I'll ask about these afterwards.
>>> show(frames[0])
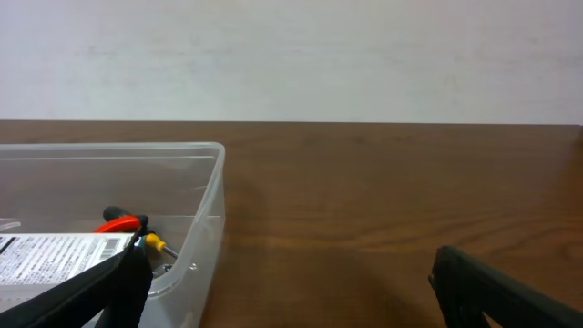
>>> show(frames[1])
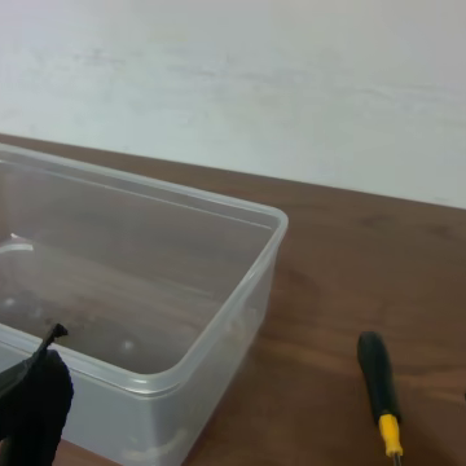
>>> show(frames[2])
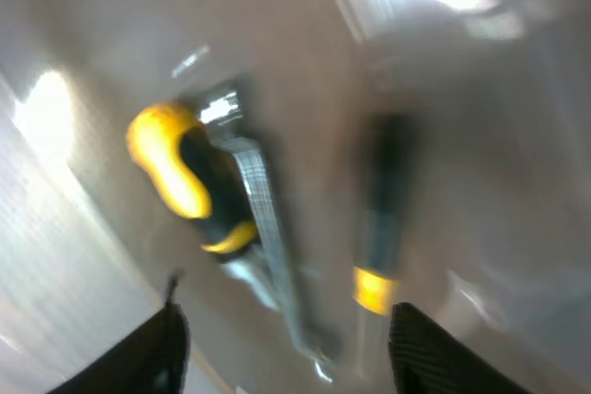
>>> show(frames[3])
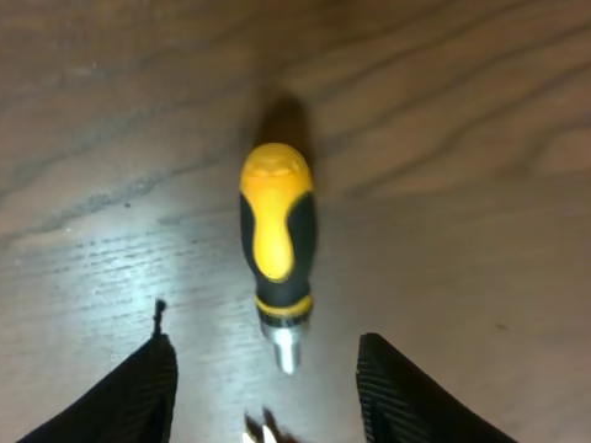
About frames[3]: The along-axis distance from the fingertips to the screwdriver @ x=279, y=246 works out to 5 cm.
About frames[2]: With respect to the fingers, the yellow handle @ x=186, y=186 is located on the left.
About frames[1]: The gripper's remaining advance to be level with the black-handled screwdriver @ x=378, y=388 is 15 cm.
